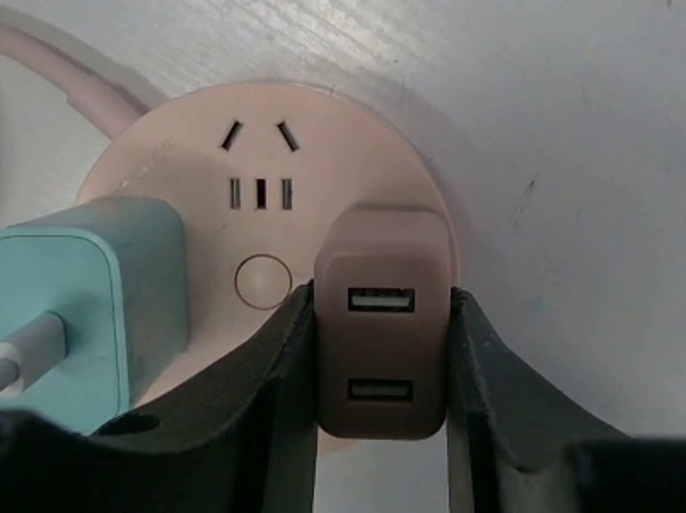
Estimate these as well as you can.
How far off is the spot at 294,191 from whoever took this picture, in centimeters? It's 18.0 centimeters away.
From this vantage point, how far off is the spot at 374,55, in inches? Estimated at 7.3 inches.
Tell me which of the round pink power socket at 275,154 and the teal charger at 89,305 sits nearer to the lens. The teal charger, it seems.
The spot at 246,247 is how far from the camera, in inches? That's 7.2 inches.
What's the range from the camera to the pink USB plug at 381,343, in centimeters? Close to 12.4 centimeters.
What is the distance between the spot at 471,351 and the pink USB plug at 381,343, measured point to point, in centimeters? They're about 2.5 centimeters apart.
